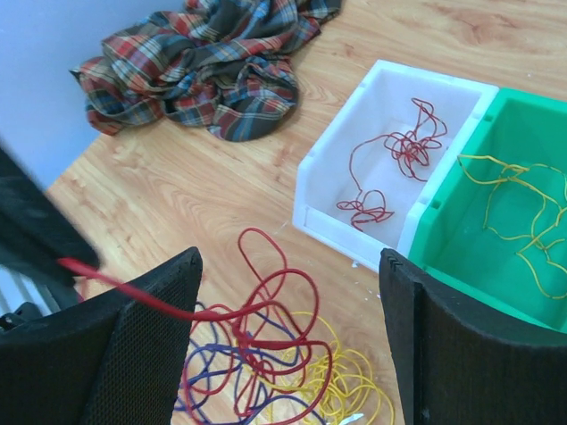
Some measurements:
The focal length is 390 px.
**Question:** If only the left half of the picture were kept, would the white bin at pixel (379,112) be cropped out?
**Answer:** yes

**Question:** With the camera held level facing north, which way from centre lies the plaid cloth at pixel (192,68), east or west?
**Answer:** west

